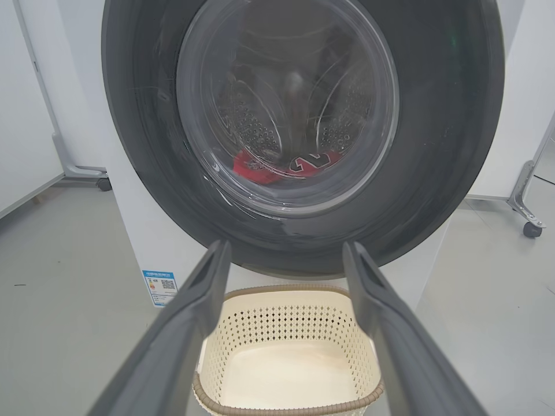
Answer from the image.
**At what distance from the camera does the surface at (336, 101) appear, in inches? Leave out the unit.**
17.6

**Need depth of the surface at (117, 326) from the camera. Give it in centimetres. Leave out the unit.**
63.4

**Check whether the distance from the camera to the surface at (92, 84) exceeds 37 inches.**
no

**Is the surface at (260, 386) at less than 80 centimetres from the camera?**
yes

